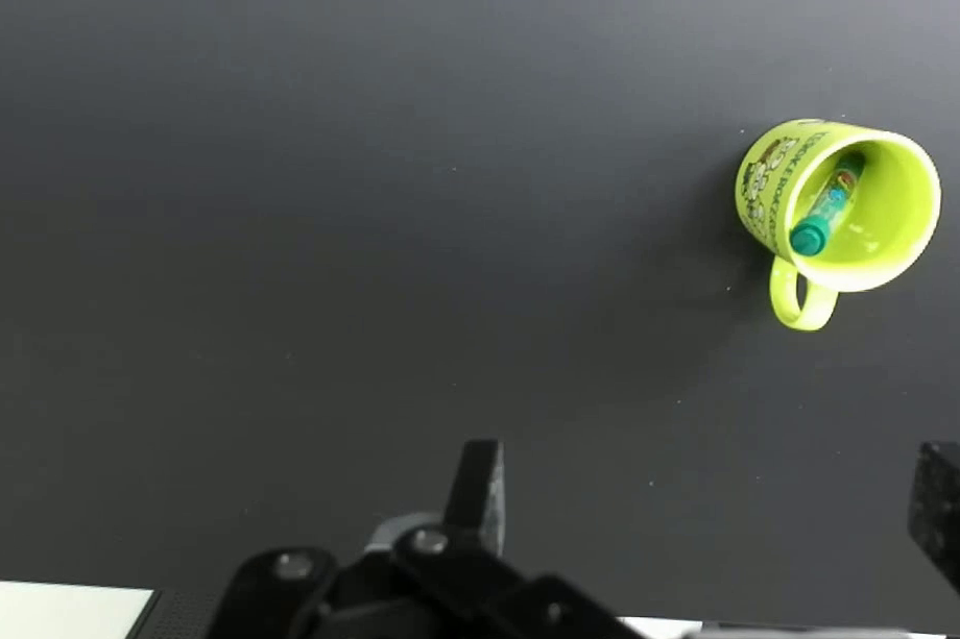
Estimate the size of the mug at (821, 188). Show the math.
True size ~ 11.3 cm
Opposite edges: (779, 125), (884, 282)
Size in the image = sqrt((884 - 779)**2 + (282 - 125)**2) = 189 px
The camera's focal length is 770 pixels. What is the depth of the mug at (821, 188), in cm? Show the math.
Distance from the camera = focal length * true size / size in the image = 770 * 11.3 / 189 = 46.0 cm
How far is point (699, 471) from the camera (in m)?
0.579
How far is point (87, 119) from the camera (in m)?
0.441
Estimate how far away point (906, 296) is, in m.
0.538
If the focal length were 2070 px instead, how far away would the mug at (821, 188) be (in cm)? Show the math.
Distance from the camera = focal length * true size / size in the image = 2070 * 11.3 / 189 = 123.8 cm
